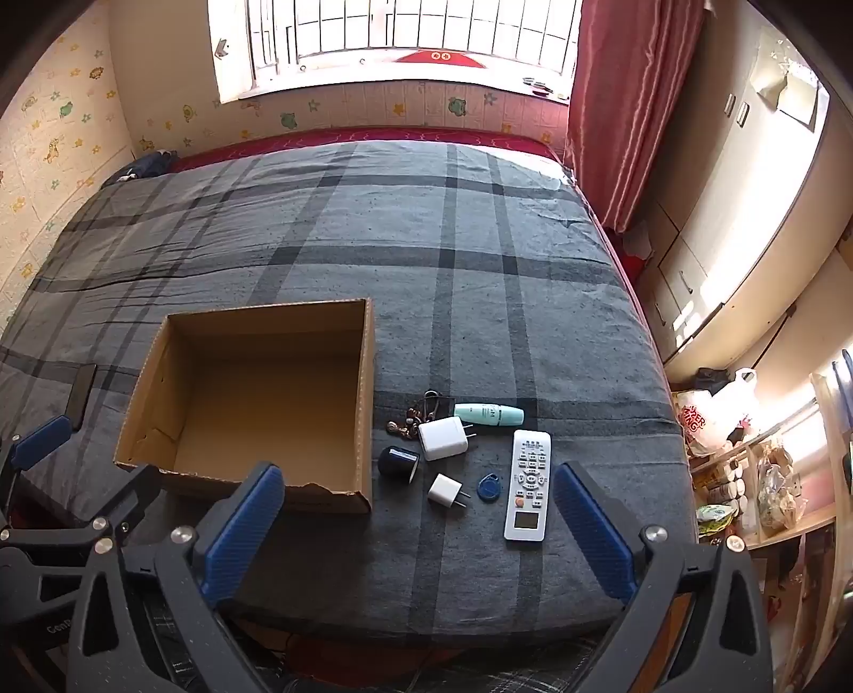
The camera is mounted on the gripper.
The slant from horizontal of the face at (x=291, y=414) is 0°.
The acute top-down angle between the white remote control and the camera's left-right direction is 81°.
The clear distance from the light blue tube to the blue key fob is 6.3 cm.
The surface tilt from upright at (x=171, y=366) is 0°.
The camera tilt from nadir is 36°.
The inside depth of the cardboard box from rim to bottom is 11.0 cm.
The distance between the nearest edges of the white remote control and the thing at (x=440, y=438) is 5.1 cm.
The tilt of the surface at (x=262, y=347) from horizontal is 87°.
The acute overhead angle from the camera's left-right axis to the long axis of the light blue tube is 7°.
